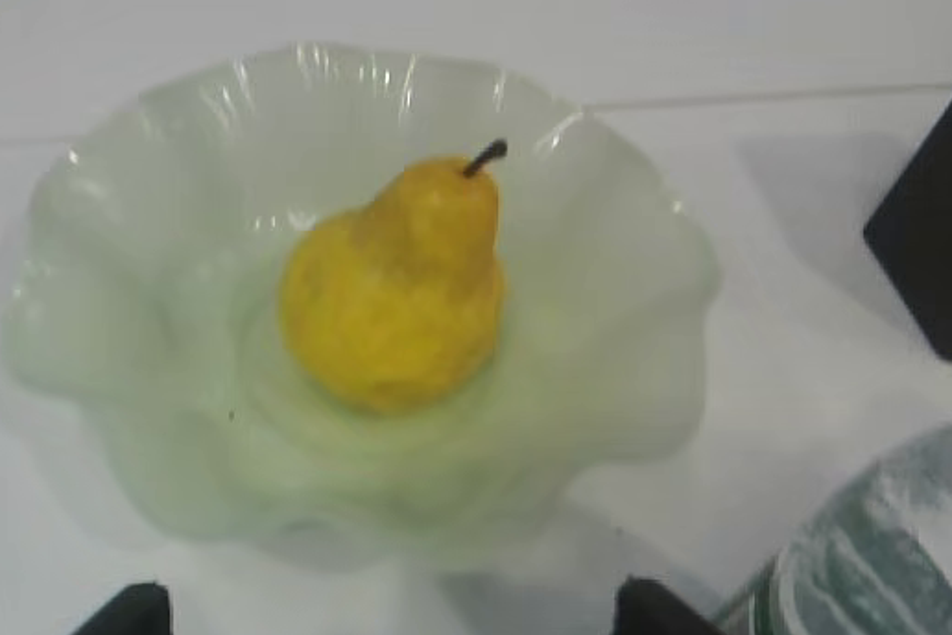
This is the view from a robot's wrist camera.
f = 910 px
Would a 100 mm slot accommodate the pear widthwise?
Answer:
Yes.
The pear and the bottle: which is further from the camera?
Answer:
pear
